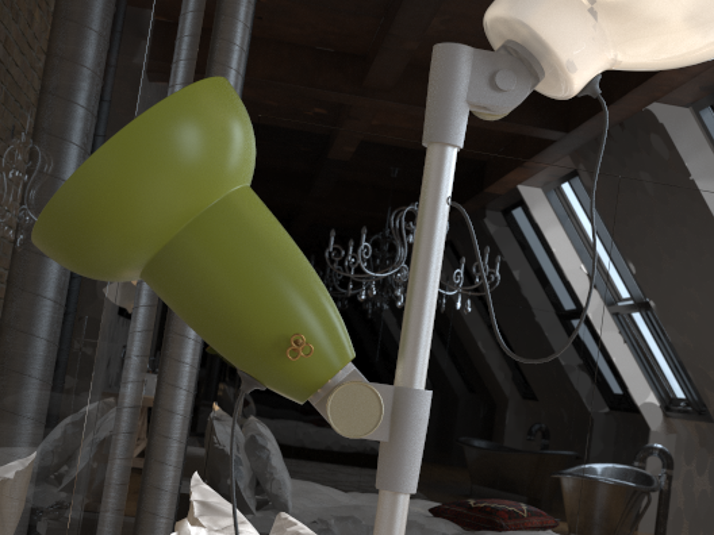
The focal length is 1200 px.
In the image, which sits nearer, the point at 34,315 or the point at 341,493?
the point at 34,315

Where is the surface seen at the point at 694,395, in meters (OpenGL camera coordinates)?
(1.31, -0.50, -4.59)

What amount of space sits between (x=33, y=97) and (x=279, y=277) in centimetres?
47

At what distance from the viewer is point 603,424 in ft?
14.9

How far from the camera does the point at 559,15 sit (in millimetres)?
855

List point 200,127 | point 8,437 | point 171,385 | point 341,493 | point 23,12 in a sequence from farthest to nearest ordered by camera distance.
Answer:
point 341,493, point 171,385, point 8,437, point 23,12, point 200,127

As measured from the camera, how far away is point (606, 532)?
4507 mm

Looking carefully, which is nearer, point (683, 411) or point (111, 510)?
point (111, 510)

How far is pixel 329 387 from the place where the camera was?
2.78 feet

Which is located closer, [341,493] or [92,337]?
[92,337]

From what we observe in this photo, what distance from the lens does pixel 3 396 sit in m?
1.27

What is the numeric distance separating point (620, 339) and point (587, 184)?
2.02ft

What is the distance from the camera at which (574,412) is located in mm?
4533

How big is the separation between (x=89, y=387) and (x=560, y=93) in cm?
137

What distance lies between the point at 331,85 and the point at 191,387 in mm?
1248

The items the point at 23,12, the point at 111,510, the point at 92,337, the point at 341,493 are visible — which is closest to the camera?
the point at 23,12

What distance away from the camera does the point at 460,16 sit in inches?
181

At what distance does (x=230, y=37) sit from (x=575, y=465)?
203 cm

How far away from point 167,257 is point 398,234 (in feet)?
12.1

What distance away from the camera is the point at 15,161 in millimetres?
1145

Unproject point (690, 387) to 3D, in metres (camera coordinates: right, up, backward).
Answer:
(1.29, -0.46, -4.59)

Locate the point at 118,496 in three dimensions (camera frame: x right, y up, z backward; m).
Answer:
(-0.61, -0.59, -3.13)

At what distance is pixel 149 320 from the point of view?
3.29m
